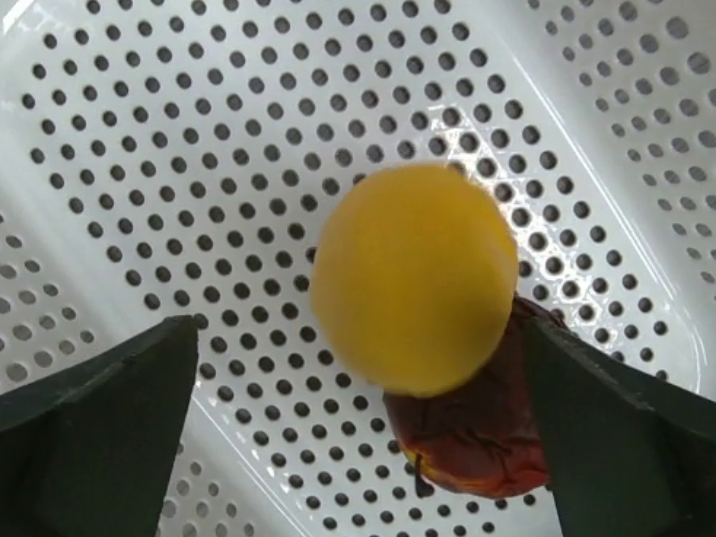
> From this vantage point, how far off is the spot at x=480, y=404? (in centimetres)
The distance from the camera to the spot at x=480, y=404 is 17.6 cm.
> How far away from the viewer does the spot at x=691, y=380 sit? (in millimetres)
The spot at x=691, y=380 sits 233 mm from the camera.
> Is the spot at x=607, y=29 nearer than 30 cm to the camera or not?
Yes.
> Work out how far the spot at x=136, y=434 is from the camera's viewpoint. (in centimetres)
The z-distance from the camera to the spot at x=136, y=434 is 11.3 cm.
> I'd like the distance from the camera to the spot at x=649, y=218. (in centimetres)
Seen from the camera, the spot at x=649, y=218 lies at a depth of 21.8 cm.
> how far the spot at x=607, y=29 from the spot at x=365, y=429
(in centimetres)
The distance from the spot at x=607, y=29 to the spot at x=365, y=429 is 17.2 cm.
